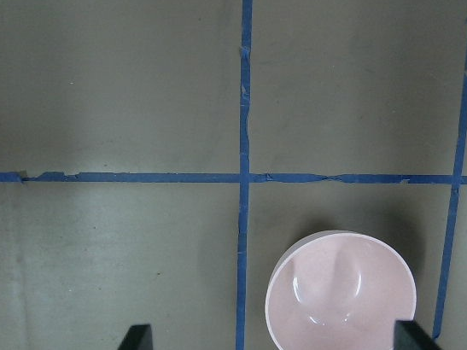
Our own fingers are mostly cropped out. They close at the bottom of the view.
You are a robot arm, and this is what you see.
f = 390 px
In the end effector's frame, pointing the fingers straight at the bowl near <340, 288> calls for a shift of 3.9 in right and 3.3 in down.
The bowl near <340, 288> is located 12.3 in from the end effector's fingertips.
